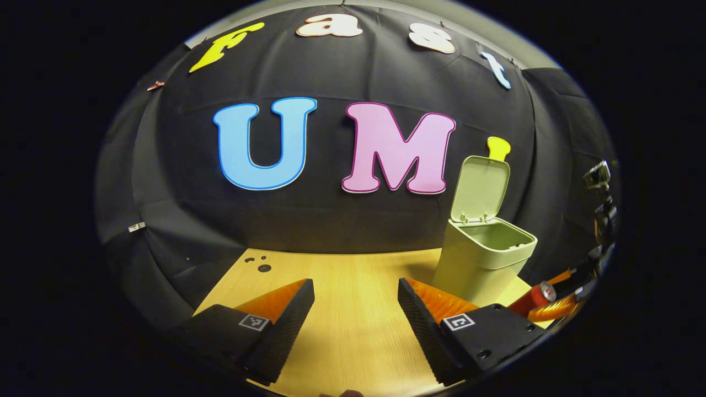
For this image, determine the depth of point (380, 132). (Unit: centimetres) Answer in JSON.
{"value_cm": 45.6}
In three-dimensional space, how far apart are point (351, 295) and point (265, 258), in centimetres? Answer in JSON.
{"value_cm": 37.2}
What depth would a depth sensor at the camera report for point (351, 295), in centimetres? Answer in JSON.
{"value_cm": 45.3}
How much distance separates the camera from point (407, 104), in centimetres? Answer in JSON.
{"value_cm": 43.0}
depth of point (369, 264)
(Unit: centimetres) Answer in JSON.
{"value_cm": 61.5}
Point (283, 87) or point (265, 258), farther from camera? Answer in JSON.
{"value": "point (265, 258)"}
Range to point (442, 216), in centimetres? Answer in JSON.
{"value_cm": 58.6}
